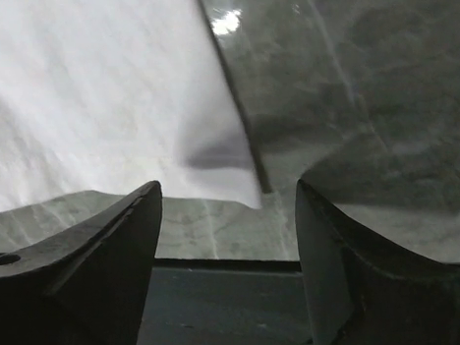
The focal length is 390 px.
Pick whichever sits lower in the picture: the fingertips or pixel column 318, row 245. Pixel column 318, row 245
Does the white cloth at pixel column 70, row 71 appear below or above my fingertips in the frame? Above
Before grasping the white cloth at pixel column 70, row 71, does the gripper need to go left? Yep
